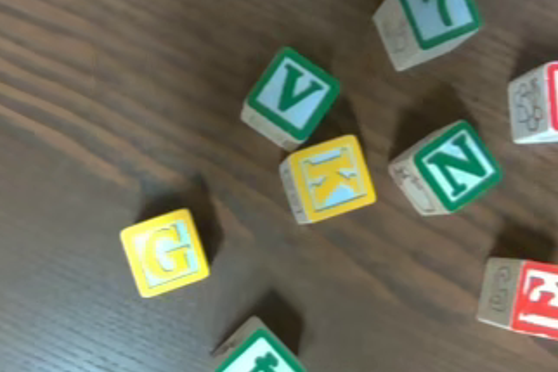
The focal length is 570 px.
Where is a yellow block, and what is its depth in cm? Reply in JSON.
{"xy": [163, 251], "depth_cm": 23.3}
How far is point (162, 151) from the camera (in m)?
0.26
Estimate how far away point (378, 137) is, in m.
0.26
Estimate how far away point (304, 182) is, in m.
0.23
